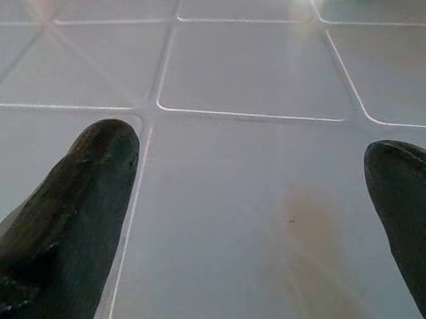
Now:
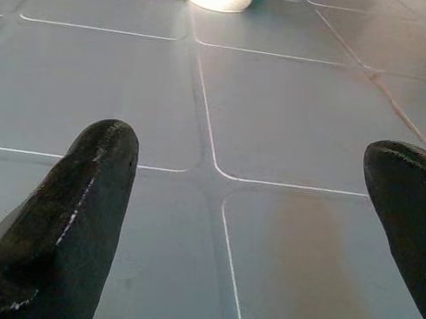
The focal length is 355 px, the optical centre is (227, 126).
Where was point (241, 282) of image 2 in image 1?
hidden
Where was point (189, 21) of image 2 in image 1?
[311, 5]
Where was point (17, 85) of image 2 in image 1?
[198, 69]
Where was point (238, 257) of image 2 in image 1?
hidden
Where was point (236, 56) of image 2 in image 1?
[360, 29]
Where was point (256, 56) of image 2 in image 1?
[378, 27]
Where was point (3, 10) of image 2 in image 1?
[164, 16]
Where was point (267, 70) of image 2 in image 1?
[391, 38]
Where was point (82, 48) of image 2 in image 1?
[232, 37]
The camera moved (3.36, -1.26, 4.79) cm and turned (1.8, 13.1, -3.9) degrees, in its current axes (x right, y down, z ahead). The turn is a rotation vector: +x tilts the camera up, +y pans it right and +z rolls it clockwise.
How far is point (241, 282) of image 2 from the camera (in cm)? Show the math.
Match in image 1: hidden, so can't triangulate
Depth by eye ≈ 10.8 cm
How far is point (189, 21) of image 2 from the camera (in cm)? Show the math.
Match in image 1: (311, 5)
Lens distortion: small
Corrected for the turn = (311, 5) rotated by (-1.8, -13.1, 3.9) degrees = (235, 24)
Parallax in x = 235 - 189 = 46 px
Pixels from centre = 235 - 227 = 8 px
Depth = (focal length · move right - pixels from centre · move ahead) / parallax = (355 · 3.36 - 8 · 4.79) / 46 = (1192.8 - 38.32) / 46 = 1154.48 / 46 = 25.1 cm
